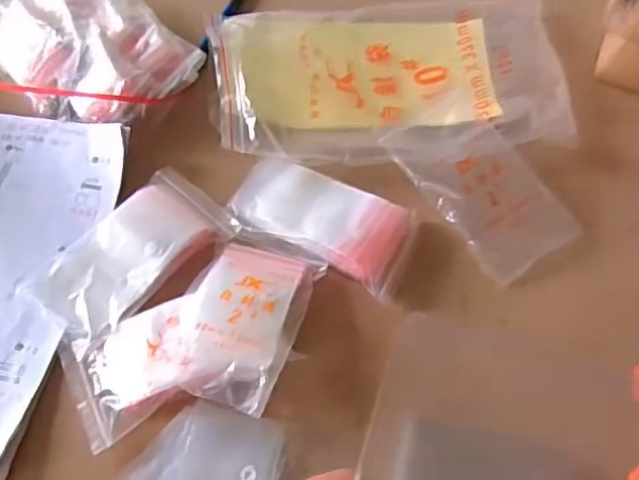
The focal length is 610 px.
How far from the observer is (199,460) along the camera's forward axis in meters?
0.391

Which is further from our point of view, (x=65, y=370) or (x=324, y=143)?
(x=324, y=143)

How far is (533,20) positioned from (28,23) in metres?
0.442

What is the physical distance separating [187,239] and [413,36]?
11.87 inches

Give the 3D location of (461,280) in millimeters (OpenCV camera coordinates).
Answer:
(107, 33, 472)

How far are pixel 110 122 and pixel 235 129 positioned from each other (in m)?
0.106

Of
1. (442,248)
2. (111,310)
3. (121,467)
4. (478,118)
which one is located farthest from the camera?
(478,118)

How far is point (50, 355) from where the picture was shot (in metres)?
0.424

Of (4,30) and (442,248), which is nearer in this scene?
(442,248)

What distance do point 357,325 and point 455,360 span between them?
0.077 meters

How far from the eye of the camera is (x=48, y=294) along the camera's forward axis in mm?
442

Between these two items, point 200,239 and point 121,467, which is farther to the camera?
point 200,239

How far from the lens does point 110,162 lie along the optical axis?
1.631 ft

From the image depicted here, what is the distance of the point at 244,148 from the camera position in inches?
18.95

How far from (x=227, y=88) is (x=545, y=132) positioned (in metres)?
0.265

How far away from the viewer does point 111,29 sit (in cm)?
53.7

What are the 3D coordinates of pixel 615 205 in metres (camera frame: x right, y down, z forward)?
(0.240, -0.026, 0.518)

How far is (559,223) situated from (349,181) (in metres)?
0.169

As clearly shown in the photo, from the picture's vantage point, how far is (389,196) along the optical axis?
1.653ft

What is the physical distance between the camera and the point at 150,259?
448 millimetres

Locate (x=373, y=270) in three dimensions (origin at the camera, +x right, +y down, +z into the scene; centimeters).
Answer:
(3.8, 2.4, 45.1)

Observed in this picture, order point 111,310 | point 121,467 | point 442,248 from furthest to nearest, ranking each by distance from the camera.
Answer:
point 442,248
point 111,310
point 121,467

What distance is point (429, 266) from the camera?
1.556ft
